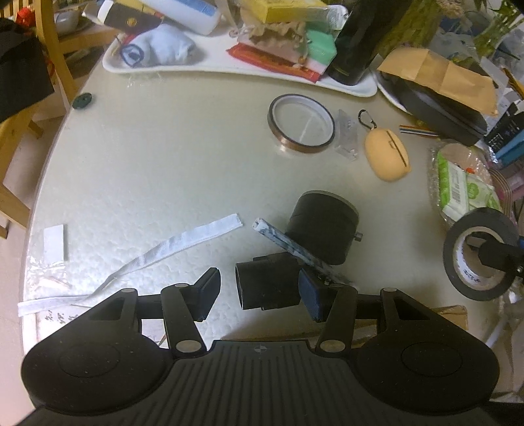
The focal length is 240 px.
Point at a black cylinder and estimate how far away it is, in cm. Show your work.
Location: (324, 221)
Edges: (311, 253), (336, 195)
Apparent span = sqrt((336 - 311)^2 + (253 - 195)^2) = 63 px
Real span: about 5.0 cm
Depth = focal length * real span / apparent span = 240 * 5.0 / 63 = 19.0 cm
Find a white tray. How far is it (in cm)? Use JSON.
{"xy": [212, 58], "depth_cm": 28.8}
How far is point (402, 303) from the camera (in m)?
0.082
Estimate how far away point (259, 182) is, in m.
0.245
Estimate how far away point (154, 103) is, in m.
0.252
